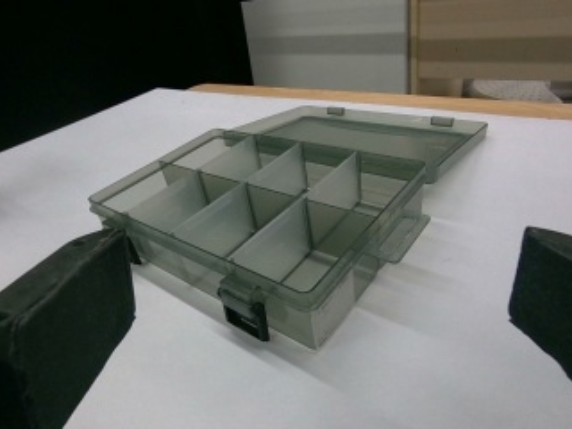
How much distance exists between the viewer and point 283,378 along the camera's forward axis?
0.177 m

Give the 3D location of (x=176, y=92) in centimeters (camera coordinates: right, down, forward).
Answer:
(-18.7, -20.9, 66.1)

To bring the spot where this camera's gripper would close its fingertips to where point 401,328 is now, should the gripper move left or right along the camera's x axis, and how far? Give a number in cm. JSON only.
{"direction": "right", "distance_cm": 4.8}

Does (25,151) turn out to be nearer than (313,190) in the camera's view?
No

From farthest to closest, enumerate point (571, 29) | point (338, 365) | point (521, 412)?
point (571, 29), point (338, 365), point (521, 412)

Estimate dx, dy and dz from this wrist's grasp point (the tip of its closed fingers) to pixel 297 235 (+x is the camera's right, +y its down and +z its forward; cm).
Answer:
(-0.2, 0.6, 12.0)

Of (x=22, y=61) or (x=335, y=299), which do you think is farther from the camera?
(x=22, y=61)

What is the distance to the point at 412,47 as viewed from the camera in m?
1.374

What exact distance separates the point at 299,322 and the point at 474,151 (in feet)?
0.754

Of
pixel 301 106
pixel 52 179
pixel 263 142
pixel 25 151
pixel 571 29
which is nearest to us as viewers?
pixel 263 142

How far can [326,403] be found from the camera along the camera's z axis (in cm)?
16.3

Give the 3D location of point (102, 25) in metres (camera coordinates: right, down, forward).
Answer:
(-0.498, -0.513, 1.049)

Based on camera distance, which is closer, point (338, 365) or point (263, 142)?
point (338, 365)

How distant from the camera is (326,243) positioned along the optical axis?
23.7 cm

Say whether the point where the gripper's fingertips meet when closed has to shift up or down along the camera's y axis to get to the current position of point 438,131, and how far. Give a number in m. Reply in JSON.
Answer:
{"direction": "up", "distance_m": 0.082}

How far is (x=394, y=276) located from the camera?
21.9 centimetres

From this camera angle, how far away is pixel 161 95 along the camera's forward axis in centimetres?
66.3

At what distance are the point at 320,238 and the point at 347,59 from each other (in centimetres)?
143.5

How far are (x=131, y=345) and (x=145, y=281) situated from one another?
53 mm

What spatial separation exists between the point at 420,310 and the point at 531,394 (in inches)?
2.25

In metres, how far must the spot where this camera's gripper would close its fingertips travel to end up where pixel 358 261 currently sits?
0.078

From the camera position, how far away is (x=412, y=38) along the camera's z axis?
136.1 cm

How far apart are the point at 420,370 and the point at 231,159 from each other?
20.6 centimetres

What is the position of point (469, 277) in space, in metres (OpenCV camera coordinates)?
(0.098, 0.034, 0.208)

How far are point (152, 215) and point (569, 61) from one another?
51.98 inches

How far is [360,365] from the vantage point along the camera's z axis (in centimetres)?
17.6

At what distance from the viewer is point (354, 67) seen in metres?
1.511
